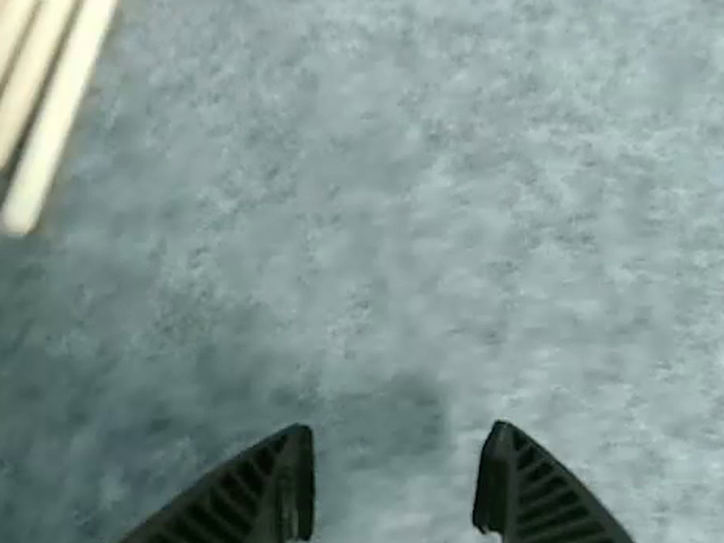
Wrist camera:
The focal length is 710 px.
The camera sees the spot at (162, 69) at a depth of 0.142m.
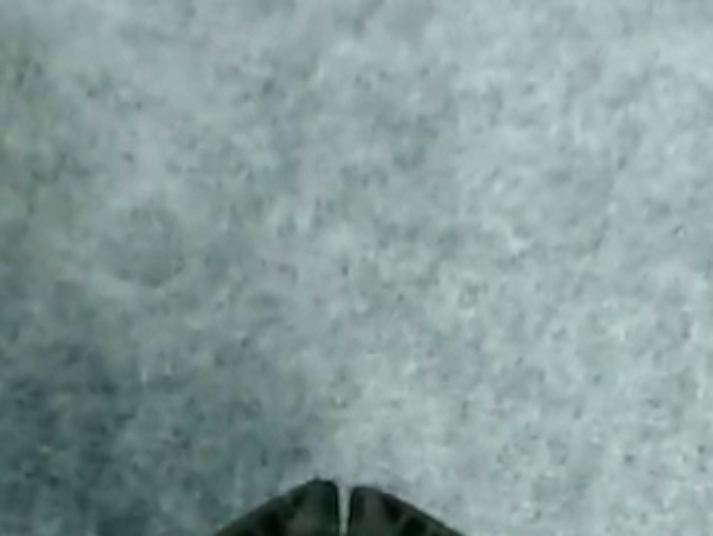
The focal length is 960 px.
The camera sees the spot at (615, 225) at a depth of 0.156m.
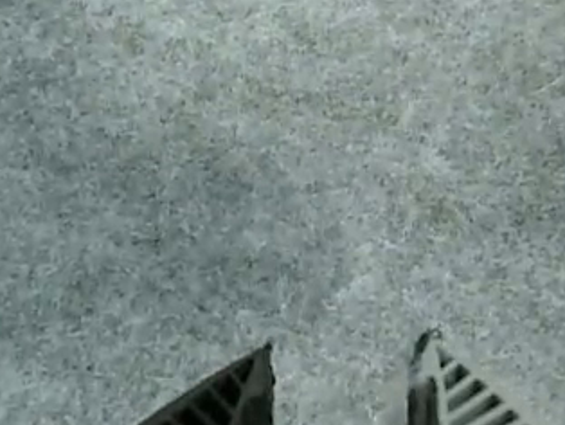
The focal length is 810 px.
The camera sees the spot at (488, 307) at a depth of 0.175m.
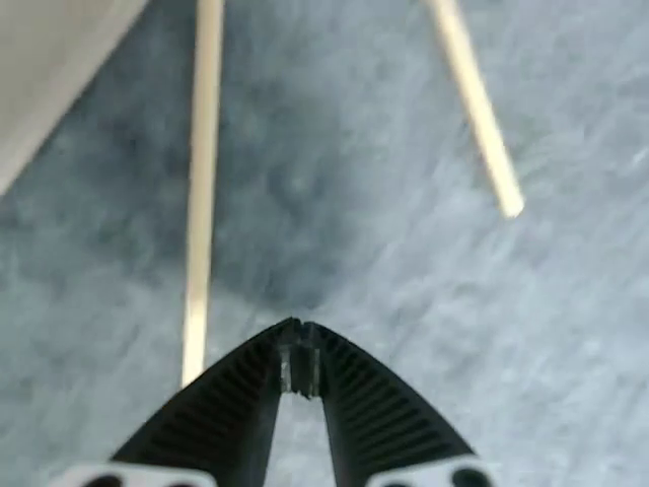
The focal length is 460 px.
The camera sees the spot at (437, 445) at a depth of 0.083m.
